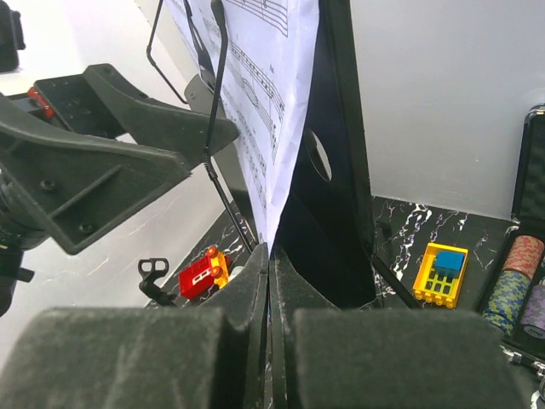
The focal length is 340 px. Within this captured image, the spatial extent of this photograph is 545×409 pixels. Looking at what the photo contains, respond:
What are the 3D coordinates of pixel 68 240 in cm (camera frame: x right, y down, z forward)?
(-11.0, 1.8, 17.8)

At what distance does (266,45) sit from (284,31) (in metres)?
0.020

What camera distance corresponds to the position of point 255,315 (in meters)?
0.072

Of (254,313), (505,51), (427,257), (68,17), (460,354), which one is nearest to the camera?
(460,354)

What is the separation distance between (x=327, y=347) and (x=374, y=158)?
709mm

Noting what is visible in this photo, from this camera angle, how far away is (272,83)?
4.32 inches

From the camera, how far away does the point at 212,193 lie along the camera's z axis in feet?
3.273

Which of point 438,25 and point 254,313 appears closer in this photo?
point 254,313

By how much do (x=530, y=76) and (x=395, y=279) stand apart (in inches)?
12.50

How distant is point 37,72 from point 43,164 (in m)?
0.609

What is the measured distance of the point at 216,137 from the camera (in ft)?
0.730

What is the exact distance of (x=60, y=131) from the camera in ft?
0.553

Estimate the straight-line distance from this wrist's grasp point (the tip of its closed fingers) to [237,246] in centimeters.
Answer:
70.9

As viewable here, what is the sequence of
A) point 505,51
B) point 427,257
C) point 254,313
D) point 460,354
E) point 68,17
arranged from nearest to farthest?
point 460,354
point 254,313
point 505,51
point 427,257
point 68,17

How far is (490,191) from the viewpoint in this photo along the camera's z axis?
587mm

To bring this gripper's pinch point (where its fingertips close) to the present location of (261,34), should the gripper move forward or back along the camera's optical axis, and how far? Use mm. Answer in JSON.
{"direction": "back", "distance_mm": 36}

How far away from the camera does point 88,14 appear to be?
67.6 cm

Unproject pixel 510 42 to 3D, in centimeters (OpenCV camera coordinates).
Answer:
(29.8, -20.7, 41.4)

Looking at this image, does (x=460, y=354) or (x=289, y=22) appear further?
(x=289, y=22)

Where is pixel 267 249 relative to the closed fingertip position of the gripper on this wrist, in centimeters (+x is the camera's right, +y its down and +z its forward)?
(-0.1, -0.3, -1.7)

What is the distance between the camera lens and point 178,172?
162mm

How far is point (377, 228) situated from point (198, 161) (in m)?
0.552

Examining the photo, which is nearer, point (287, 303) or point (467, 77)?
point (287, 303)

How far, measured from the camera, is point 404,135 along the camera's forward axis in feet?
2.004

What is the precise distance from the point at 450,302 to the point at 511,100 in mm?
310

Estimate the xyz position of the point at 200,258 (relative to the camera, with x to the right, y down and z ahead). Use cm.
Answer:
(-18.9, 13.2, 87.3)

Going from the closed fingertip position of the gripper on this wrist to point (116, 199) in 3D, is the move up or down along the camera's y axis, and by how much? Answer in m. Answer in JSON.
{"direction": "up", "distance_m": 0.024}
